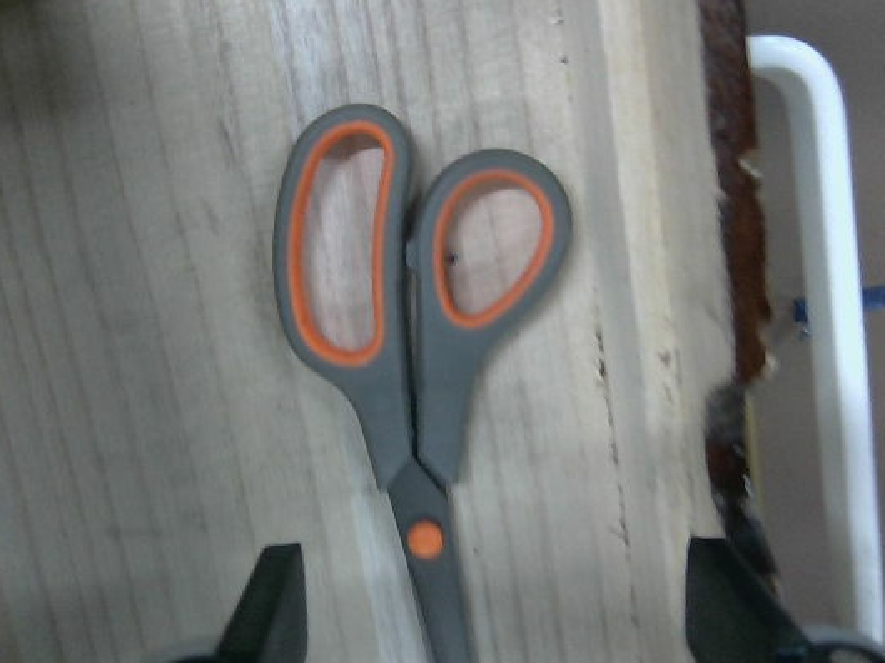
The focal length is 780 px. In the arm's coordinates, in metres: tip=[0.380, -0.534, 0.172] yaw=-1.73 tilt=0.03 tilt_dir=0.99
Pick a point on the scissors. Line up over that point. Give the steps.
Scissors: at (409, 376)
Spot straight below the gripper: (481, 472)
Offset right in the picture ≈ -0.019 m
Offset up in the picture ≈ 0.030 m
Picture right, in the arm's axes = (cos(yaw), sin(yaw)) = (cos(-1.73), sin(-1.73)) = (-0.159, -0.987)
Picture up, in the arm's axes = (-sin(yaw), cos(yaw)) = (0.987, -0.159)
Move = offset right × picture right + offset up × picture up = -0.019 × (-0.159, -0.987) + 0.030 × (0.987, -0.159) = (0.033, 0.014) m
Target = tip + move = (0.380, -0.534) + (0.033, 0.014) = (0.413, -0.520) m
Distance to move = √(0.033² + 0.014²) = 0.036 m
Lined up before moving (within 0.02 m)? 0.036 ≥ 0.02, so no
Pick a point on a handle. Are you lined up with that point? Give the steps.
Handle: at (369, 371)
Spot straight below the gripper: (481, 472)
Offset right in the picture ≈ -0.030 m
Offset up in the picture ≈ 0.033 m
Picture right, in the arm's axes = (cos(yaw), sin(yaw)) = (cos(-1.73), sin(-1.73)) = (-0.159, -0.987)
Picture up, in the arm's axes = (-sin(yaw), cos(yaw)) = (0.987, -0.159)
Move = offset right × picture right + offset up × picture up = -0.030 × (-0.159, -0.987) + 0.033 × (0.987, -0.159) = (0.037, 0.024) m
Target = tip + move = (0.380, -0.534) + (0.037, 0.024) = (0.417, -0.510) m
Distance to move = √(0.037² + 0.024²) = 0.044 m
Lined up (within 0.02 m)? 0.044 ≥ 0.02, so no
